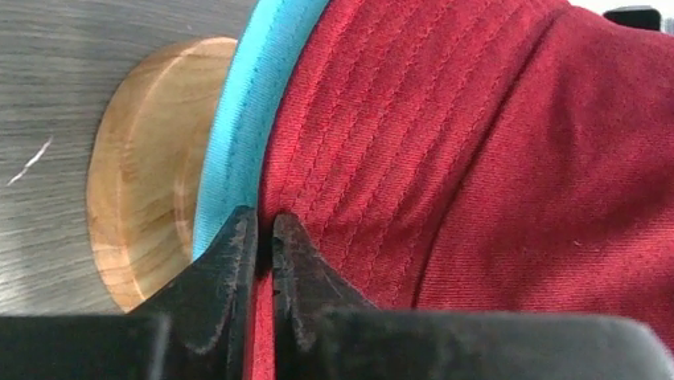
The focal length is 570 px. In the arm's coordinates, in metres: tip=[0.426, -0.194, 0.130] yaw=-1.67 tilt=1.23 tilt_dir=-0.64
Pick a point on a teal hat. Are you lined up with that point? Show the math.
Teal hat: at (276, 52)
Going straight down, the gripper lands at: (8, 213)
Offset right in the image ≈ 0.005 m
Offset up in the image ≈ 0.046 m
Image right, in the arm's axes = (cos(yaw), sin(yaw)) = (cos(-1.67), sin(-1.67)) = (-0.099, -0.995)
Image up, in the arm's axes = (-sin(yaw), cos(yaw)) = (0.995, -0.099)
Move = offset right × image right + offset up × image up = 0.005 × (-0.099, -0.995) + 0.046 × (0.995, -0.099) = (0.045, -0.010) m
Goal = tip + move = (0.426, -0.194) + (0.045, -0.010) = (0.471, -0.204) m
Length of the move = √(0.045² + (-0.010)²) = 0.046 m
Lined up (within 0.02 m)? 0.046 ≥ 0.02, so no
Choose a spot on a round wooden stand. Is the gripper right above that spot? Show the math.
Round wooden stand: at (149, 171)
Going straight down, the gripper lands at: (8, 213)
Offset right in the image ≈ 0.052 m
Offset up in the image ≈ 0.017 m
Image right, in the arm's axes = (cos(yaw), sin(yaw)) = (cos(-1.67), sin(-1.67)) = (-0.099, -0.995)
Image up, in the arm's axes = (-sin(yaw), cos(yaw)) = (0.995, -0.099)
Move = offset right × image right + offset up × image up = 0.052 × (-0.099, -0.995) + 0.017 × (0.995, -0.099) = (0.012, -0.053) m
Goal = tip + move = (0.426, -0.194) + (0.012, -0.053) = (0.438, -0.247) m
Length of the move = √(0.012² + (-0.053)²) = 0.054 m
Lined up (within 0.02 m)? 0.054 ≥ 0.02, so no
